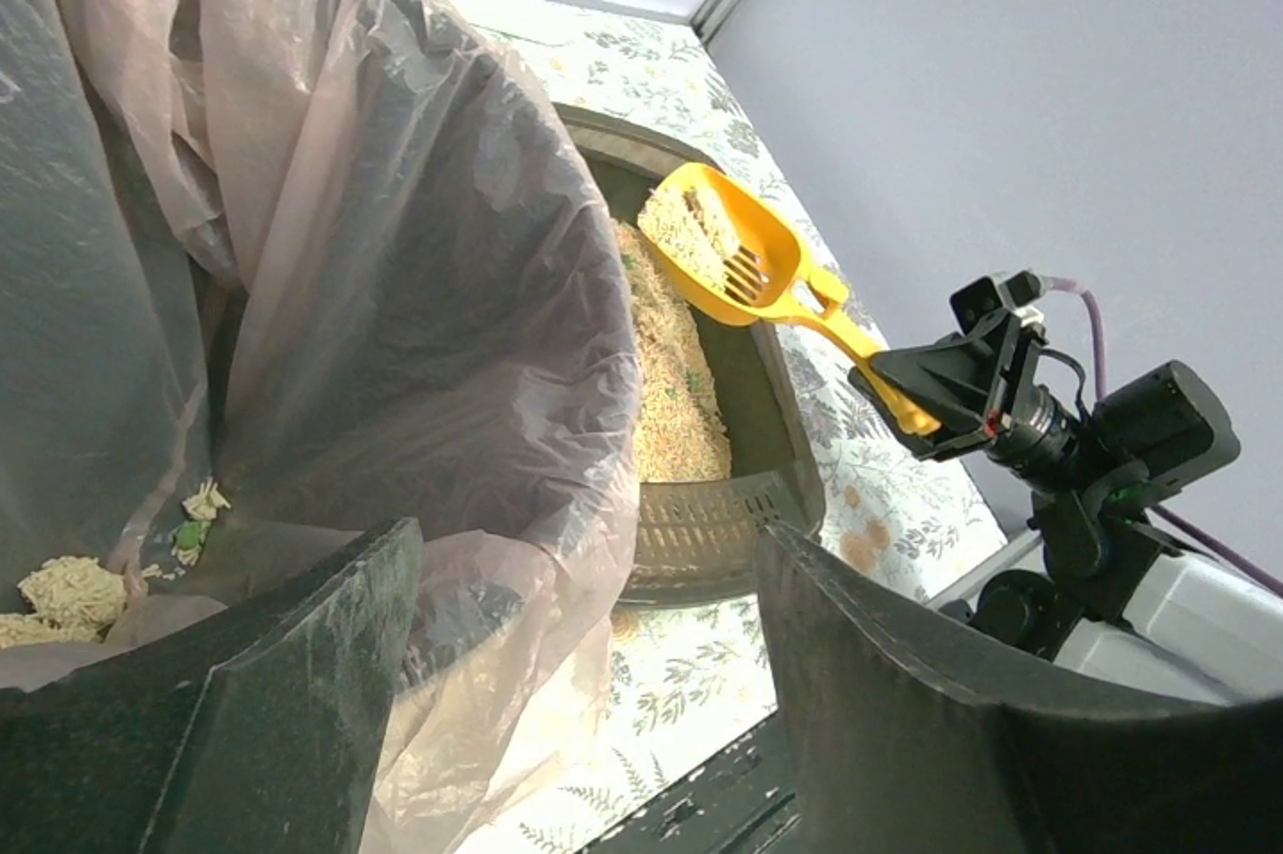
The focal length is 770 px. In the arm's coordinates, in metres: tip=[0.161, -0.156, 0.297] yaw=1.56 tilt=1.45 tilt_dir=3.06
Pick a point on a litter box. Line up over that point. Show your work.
Litter box: at (703, 519)
Where the gripper would land: (548, 563)
Error right in the picture ≈ 0.202 m
Error up in the picture ≈ 0.146 m
Picture right, in the arm's axes = (cos(yaw), sin(yaw)) = (cos(1.56), sin(1.56)) = (0.011, 1.000)
Picture up, in the arm's axes = (-sin(yaw), cos(yaw)) = (-1.000, 0.011)
Move = error right × picture right + error up × picture up = 0.202 × (0.011, 1.000) + 0.146 × (-1.000, 0.011) = (-0.144, 0.204) m
New position = tip + move = (0.161, -0.156) + (-0.144, 0.204) = (0.017, 0.048) m
Length of the move = √((-0.144)² + 0.204²) = 0.250 m
Lined up before moving (within 0.02 m)? 0.250 ≥ 0.02, so no
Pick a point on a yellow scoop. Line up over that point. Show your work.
Yellow scoop: at (744, 295)
Where the gripper would land: (548, 563)
Error right in the picture ≈ 0.196 m
Error up in the picture ≈ 0.272 m
Picture right, in the arm's axes = (cos(yaw), sin(yaw)) = (cos(1.56), sin(1.56)) = (0.011, 1.000)
Picture up, in the arm's axes = (-sin(yaw), cos(yaw)) = (-1.000, 0.011)
Move = error right × picture right + error up × picture up = 0.196 × (0.011, 1.000) + 0.272 × (-1.000, 0.011) = (-0.270, 0.199) m
New position = tip + move = (0.161, -0.156) + (-0.270, 0.199) = (-0.109, 0.043) m
Length of the move = √((-0.270)² + 0.199²) = 0.335 m
Lined up before moving (within 0.02 m)? 0.335 ≥ 0.02, so no
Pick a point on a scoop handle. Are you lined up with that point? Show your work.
Scoop handle: at (833, 326)
Where the gripper would land: (548, 563)
Error right in the picture ≈ 0.254 m
Error up in the picture ≈ 0.260 m
Picture right, in the arm's axes = (cos(yaw), sin(yaw)) = (cos(1.56), sin(1.56)) = (0.011, 1.000)
Picture up, in the arm's axes = (-sin(yaw), cos(yaw)) = (-1.000, 0.011)
Move = error right × picture right + error up × picture up = 0.254 × (0.011, 1.000) + 0.260 × (-1.000, 0.011) = (-0.257, 0.257) m
New position = tip + move = (0.161, -0.156) + (-0.257, 0.257) = (-0.096, 0.101) m
Length of the move = √((-0.257)² + 0.257²) = 0.363 m
Lined up (within 0.02 m)? 0.363 ≥ 0.02, so no
